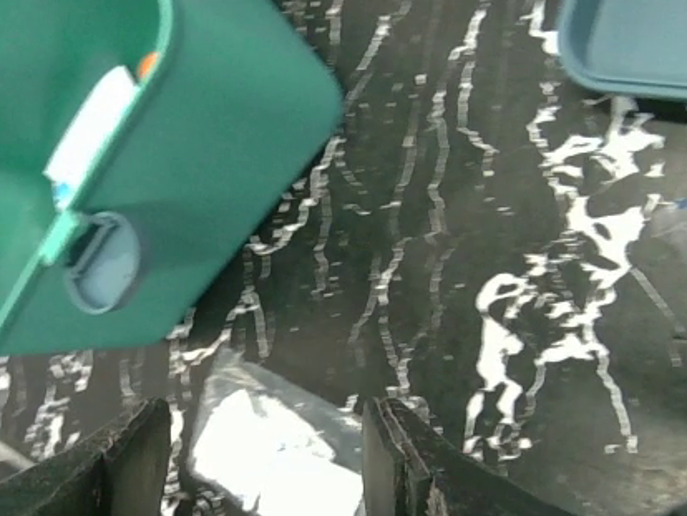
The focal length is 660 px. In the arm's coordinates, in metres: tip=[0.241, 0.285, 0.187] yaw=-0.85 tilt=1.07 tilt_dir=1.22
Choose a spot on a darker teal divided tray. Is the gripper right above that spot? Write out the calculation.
Darker teal divided tray: pixel (676, 15)
Spot straight below the gripper: (531, 375)
Error right in the picture ≈ 0.056 m
Error up in the picture ≈ 0.137 m
Picture right, in the arm's axes = (cos(yaw), sin(yaw)) = (cos(-0.85), sin(-0.85)) = (0.660, -0.751)
Picture up, in the arm's axes = (-sin(yaw), cos(yaw)) = (0.751, 0.660)
Move = error right × picture right + error up × picture up = 0.056 × (0.660, -0.751) + 0.137 × (0.751, 0.660) = (0.140, 0.048) m
New position = tip + move = (0.241, 0.285) + (0.140, 0.048) = (0.381, 0.333) m
Distance to move = √(0.140² + 0.048²) = 0.148 m
Lined up (within 0.02 m)? 0.148 ≥ 0.02, so no
